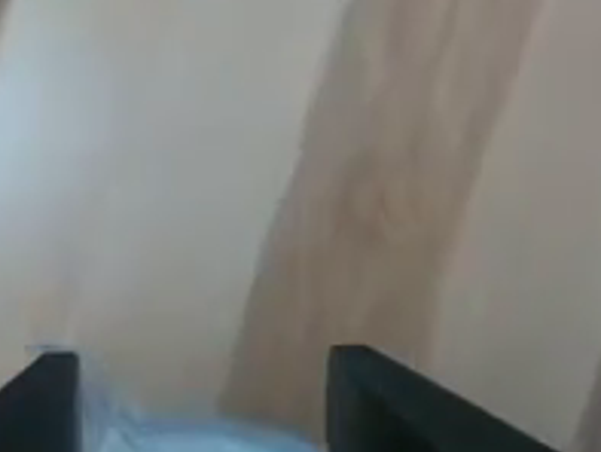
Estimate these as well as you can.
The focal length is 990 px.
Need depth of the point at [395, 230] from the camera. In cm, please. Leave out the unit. 26.8
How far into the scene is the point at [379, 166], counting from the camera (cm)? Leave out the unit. 26.8
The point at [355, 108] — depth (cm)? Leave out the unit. 26.8
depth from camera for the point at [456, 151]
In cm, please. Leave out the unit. 26.9
